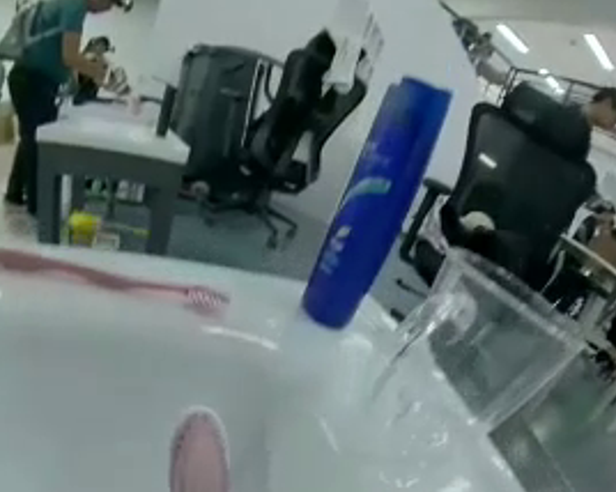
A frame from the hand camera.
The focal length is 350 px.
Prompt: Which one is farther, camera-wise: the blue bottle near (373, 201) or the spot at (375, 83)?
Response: My answer is the spot at (375, 83).

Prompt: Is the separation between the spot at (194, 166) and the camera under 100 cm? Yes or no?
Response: No.

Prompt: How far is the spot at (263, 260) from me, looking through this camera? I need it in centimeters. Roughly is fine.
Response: About 188 cm.

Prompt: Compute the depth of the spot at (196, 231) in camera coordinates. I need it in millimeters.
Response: Somewhere near 1967 mm.

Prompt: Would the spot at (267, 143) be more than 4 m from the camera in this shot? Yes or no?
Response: No.

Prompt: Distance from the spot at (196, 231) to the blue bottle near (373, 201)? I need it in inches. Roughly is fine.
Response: I'd say 72 in.

